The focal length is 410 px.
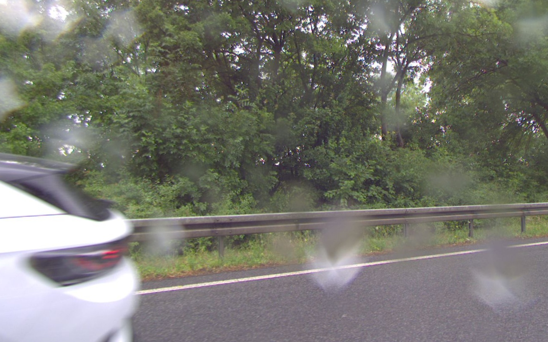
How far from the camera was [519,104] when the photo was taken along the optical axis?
17645mm

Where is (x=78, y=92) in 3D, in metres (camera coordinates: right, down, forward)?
(-5.36, -2.09, 11.70)

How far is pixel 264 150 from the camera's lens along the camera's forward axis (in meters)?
10.3

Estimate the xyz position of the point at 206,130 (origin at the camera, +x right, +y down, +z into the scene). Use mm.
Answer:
(-1547, -895, 9574)

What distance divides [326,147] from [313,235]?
3025 millimetres

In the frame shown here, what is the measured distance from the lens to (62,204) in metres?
2.12

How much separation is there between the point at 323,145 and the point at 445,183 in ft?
11.9

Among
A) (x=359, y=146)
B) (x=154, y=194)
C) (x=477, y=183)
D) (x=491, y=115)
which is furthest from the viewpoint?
(x=491, y=115)

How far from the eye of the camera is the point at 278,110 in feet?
38.8

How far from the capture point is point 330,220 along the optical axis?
24.4 ft

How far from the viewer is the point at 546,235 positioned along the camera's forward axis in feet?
30.5

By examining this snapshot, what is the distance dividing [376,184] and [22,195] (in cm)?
1045

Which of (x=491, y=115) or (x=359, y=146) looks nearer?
(x=359, y=146)

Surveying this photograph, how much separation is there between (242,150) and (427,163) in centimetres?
567

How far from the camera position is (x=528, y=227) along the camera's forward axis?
1024cm

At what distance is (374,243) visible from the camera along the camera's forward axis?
26.0 ft

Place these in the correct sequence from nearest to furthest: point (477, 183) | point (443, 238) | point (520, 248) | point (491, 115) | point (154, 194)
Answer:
1. point (154, 194)
2. point (520, 248)
3. point (443, 238)
4. point (477, 183)
5. point (491, 115)

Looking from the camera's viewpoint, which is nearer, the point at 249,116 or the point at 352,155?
the point at 249,116

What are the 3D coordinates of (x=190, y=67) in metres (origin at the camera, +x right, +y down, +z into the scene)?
(-2.02, -2.44, 10.21)

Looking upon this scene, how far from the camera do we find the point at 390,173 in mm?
11026

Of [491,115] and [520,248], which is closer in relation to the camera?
[520,248]

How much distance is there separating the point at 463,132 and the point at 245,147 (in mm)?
9291

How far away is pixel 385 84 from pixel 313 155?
14.5ft
